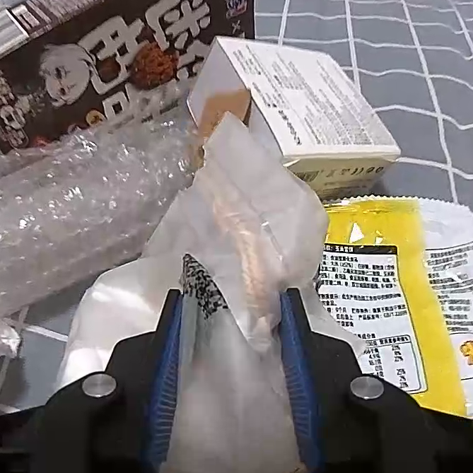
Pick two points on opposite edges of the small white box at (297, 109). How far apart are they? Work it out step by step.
Physical size ≈ 9.2 cm
Edge pixels: (206, 57), (390, 163)
Apparent size = √((390 - 206)² + (163 - 57)²) = 212 px
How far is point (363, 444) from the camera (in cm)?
6.4
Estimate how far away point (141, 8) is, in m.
0.174
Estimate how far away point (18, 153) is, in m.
0.164
